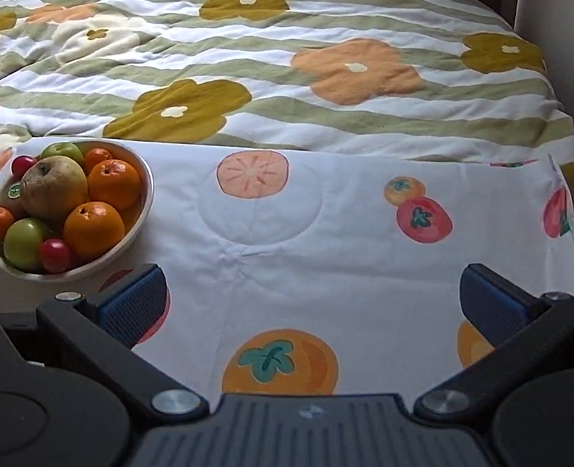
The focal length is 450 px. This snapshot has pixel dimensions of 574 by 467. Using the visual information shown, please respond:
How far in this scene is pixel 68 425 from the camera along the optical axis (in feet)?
0.161

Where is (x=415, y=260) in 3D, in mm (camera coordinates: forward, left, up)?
(437, -124, -29)

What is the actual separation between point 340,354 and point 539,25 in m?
1.342

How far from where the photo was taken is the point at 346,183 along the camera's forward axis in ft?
1.655

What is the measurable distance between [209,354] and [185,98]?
671 mm

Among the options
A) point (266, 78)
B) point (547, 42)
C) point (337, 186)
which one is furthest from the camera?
point (547, 42)

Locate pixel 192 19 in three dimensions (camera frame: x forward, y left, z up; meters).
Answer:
(1.171, 0.273, 0.590)

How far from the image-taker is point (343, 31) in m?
1.086

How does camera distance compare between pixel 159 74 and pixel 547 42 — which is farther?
pixel 547 42

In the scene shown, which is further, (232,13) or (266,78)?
(232,13)

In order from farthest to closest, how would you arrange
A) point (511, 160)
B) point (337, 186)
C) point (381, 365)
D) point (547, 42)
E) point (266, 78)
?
point (547, 42) → point (266, 78) → point (511, 160) → point (337, 186) → point (381, 365)

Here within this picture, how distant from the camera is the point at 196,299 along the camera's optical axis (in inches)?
16.30

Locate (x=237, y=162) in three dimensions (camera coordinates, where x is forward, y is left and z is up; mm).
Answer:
(530, 57, 82)

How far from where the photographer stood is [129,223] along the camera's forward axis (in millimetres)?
448

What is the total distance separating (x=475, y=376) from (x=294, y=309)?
0.345 meters

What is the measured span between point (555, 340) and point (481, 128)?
33.78 inches

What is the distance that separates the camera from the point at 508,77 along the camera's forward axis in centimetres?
91.7

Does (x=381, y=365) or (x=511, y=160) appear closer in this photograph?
(x=381, y=365)

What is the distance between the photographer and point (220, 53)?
1.030m

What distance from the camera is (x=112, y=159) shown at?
46.3cm

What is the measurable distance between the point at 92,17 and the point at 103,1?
105 mm

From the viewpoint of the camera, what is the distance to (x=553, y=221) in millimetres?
442

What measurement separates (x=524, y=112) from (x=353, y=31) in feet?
1.621
